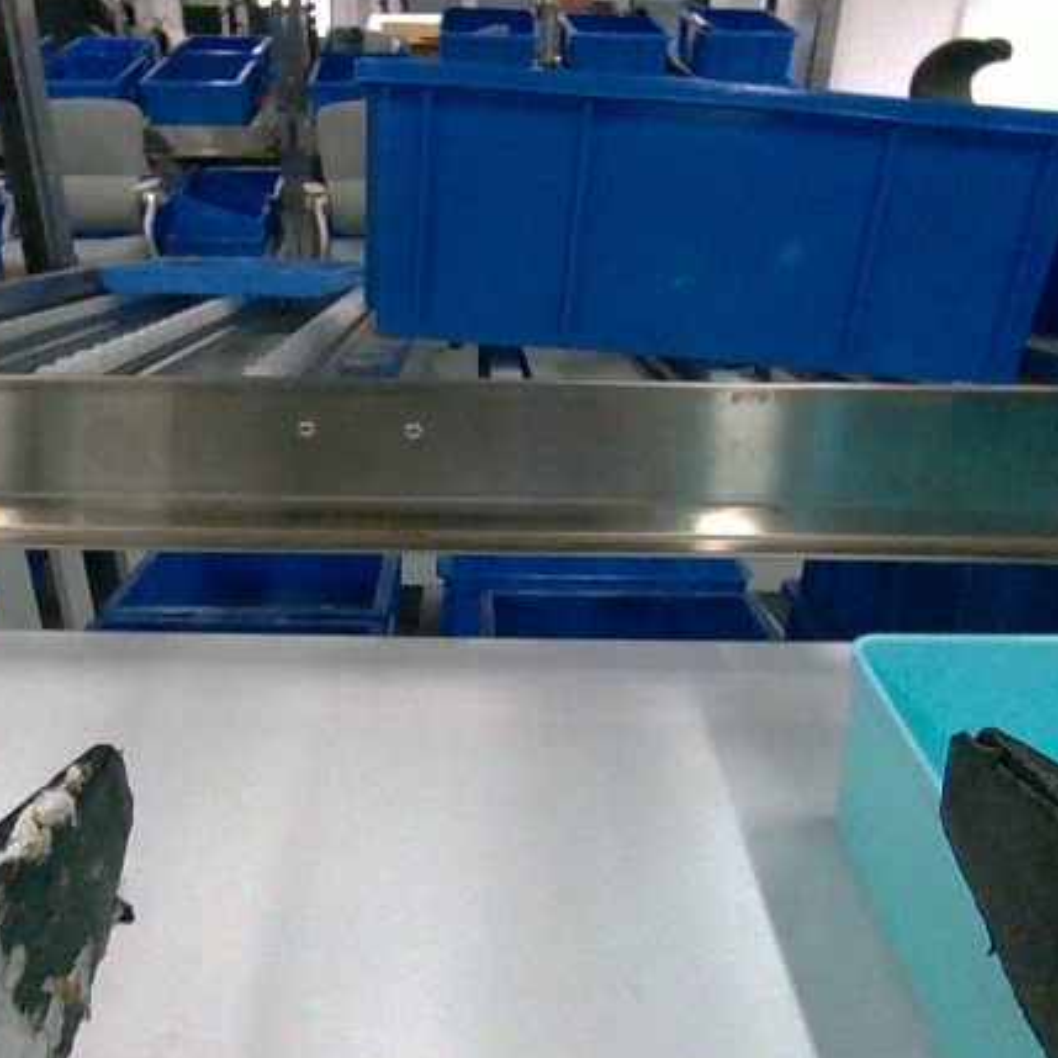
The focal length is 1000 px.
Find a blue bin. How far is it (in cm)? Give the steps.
Location: (879, 233)
Endpoints: (370, 192), (1051, 251)
Apparent size = sqrt((1051 - 370)**2 + (251 - 192)**2) = 684 px
Physical size ~ 44.1 cm
Depth = focal length * physical size / apparent size = 1000 * 44.1 / 684 = 64.5 cm
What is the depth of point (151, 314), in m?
1.15
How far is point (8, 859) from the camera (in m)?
0.08
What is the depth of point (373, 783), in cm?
51.8
